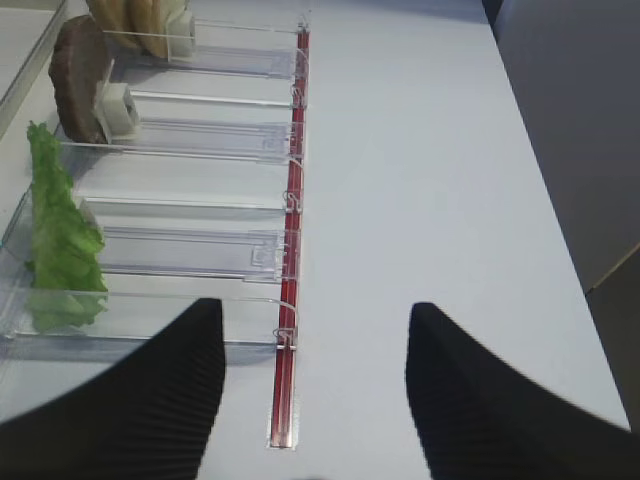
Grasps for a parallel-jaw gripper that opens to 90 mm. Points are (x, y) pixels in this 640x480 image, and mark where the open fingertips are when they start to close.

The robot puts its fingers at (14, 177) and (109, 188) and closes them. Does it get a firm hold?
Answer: Yes

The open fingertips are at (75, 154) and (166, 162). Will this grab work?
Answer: No

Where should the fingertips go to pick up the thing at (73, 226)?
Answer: [[3, 212], [113, 200]]

